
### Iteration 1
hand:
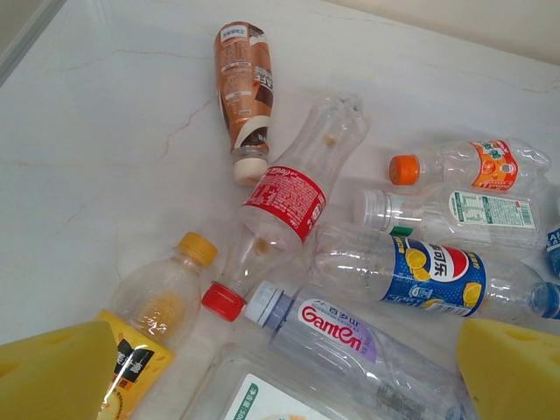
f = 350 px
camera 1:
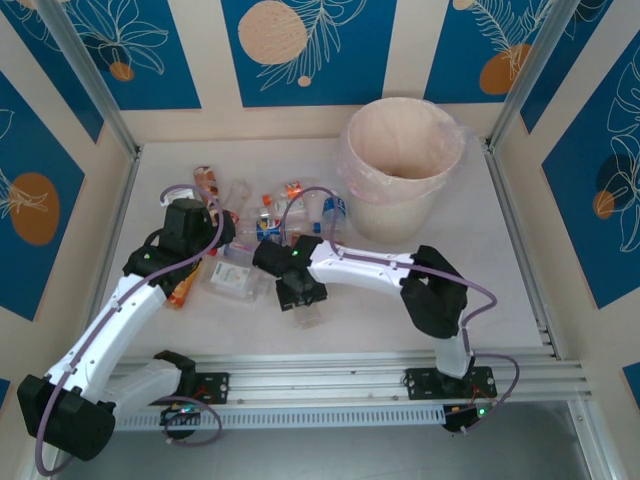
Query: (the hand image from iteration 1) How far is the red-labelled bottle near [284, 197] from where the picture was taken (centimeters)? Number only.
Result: 27.4

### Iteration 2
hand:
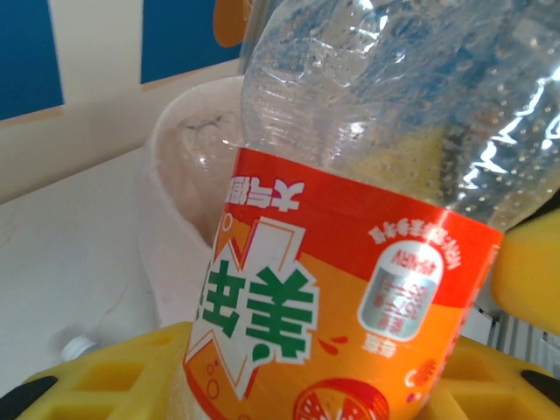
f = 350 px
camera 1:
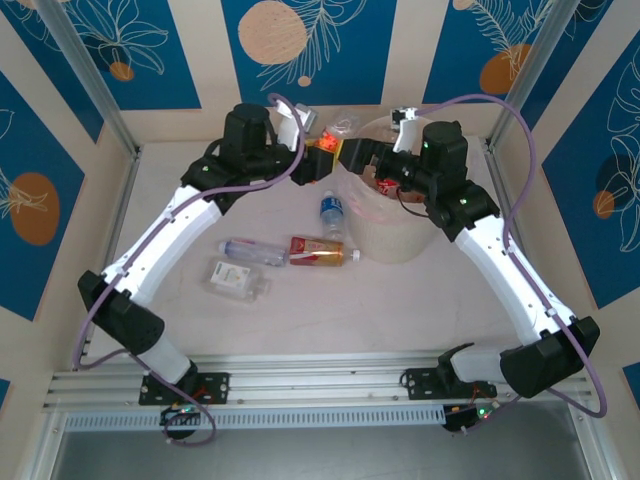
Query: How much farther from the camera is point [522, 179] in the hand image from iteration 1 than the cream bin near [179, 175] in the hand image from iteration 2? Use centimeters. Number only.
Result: 4.8
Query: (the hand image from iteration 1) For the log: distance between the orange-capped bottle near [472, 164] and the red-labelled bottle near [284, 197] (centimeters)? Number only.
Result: 19.0
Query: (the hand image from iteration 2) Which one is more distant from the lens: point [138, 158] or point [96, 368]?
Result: point [138, 158]
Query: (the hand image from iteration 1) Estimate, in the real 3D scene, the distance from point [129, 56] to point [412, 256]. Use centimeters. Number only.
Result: 36.8
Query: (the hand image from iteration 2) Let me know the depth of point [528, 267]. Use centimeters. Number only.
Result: 6.0
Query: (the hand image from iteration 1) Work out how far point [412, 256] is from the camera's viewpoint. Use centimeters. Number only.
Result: 27.0
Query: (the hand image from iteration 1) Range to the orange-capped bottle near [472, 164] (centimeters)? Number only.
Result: 32.6
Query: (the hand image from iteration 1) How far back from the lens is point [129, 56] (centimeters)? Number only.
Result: 38.9
